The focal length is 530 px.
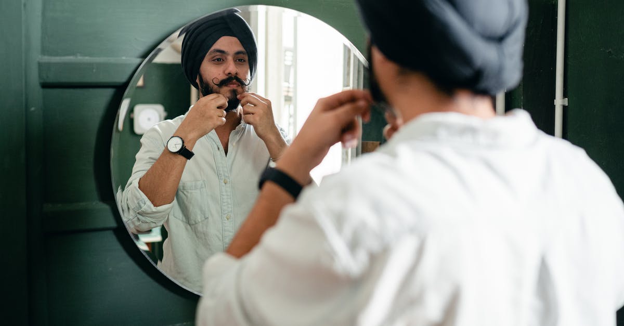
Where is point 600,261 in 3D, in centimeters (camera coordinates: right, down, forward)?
(31, 11, 58)

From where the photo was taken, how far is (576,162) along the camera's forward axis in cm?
60

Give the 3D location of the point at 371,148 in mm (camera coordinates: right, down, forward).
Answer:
(128, -31, 1154)

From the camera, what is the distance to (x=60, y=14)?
3.31 feet

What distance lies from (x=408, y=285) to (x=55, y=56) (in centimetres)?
85

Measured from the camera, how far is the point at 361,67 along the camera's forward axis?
3.89 feet

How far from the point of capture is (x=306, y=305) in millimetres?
489

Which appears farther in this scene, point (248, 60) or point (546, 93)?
point (546, 93)

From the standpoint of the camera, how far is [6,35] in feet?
3.17

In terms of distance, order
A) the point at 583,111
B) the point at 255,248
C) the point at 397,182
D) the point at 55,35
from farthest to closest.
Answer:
the point at 583,111 → the point at 55,35 → the point at 255,248 → the point at 397,182

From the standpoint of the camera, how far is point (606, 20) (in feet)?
3.82

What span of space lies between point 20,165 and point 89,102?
0.56ft

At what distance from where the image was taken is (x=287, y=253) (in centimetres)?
49

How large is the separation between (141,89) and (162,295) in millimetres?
427

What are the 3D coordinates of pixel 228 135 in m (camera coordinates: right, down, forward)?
(-0.17, -0.05, 1.07)

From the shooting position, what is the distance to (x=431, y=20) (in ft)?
1.68

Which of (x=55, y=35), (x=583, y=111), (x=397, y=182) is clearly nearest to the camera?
(x=397, y=182)

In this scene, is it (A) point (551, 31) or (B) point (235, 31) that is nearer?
(B) point (235, 31)

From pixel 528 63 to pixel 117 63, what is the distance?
949mm

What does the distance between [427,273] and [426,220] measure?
0.15 ft

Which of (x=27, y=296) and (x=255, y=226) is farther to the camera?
(x=27, y=296)

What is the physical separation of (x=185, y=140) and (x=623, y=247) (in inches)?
29.7

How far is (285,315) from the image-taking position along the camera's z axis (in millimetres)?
491
